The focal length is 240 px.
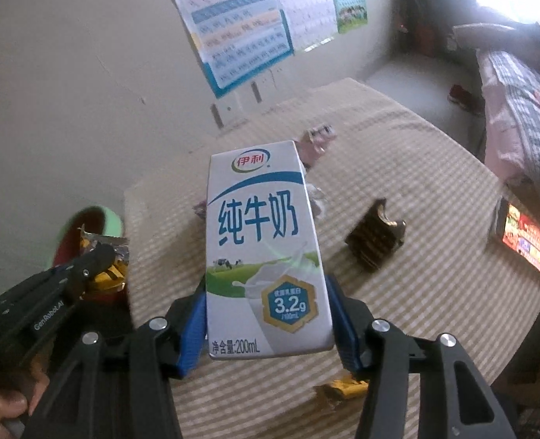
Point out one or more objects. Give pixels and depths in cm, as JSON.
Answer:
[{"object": "milk carton", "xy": [264, 249], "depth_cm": 10.4}]

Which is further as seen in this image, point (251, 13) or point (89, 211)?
point (251, 13)

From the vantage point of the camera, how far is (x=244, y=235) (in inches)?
4.25

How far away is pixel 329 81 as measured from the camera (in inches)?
40.53

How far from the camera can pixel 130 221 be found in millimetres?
352

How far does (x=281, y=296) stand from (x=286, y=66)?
36.50 inches

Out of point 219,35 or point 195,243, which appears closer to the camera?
point 195,243

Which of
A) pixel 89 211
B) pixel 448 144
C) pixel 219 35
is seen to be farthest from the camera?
pixel 219 35

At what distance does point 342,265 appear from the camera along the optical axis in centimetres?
24.0

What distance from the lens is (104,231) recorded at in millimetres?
297

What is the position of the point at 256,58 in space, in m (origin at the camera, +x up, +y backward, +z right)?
(0.538, -0.675, -0.044)

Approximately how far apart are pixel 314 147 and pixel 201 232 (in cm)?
18.6

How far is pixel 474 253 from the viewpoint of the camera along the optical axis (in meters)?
0.200

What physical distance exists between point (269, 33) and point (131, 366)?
2.981 ft

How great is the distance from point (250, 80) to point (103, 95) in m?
0.474

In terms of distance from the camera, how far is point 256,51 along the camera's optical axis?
658mm

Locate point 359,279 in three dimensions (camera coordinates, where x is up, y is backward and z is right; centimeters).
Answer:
(-6.0, -22.7, 9.0)

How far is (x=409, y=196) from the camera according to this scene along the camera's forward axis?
26.4cm
